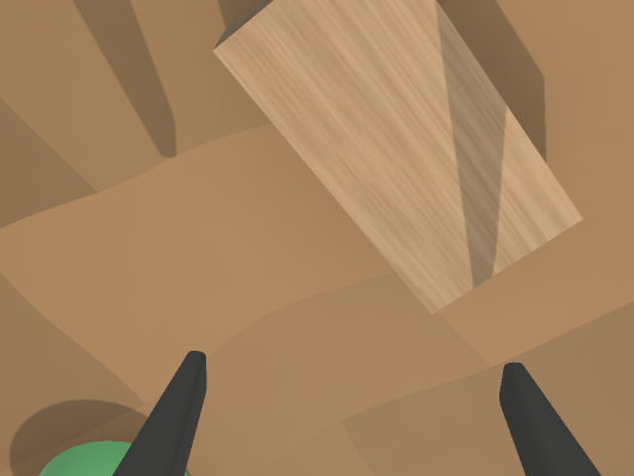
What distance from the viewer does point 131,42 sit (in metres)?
0.179

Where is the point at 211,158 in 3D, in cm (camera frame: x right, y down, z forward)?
(-2.9, -2.2, 19.3)

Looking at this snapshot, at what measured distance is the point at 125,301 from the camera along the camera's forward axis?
8.39 inches

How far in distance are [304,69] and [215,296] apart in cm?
8.5

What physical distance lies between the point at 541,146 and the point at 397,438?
0.362 feet

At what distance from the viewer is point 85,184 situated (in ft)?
0.643

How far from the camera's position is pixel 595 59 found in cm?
18.3

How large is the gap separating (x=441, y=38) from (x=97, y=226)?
0.366 ft

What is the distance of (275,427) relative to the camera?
9.29 inches

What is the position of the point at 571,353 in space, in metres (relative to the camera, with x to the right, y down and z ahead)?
(0.082, 0.037, 0.225)

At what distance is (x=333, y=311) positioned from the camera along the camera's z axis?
0.216 m

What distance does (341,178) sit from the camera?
166 millimetres

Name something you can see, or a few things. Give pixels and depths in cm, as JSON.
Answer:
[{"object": "block", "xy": [397, 118], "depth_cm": 16.0}]

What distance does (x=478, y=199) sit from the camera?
0.555 ft
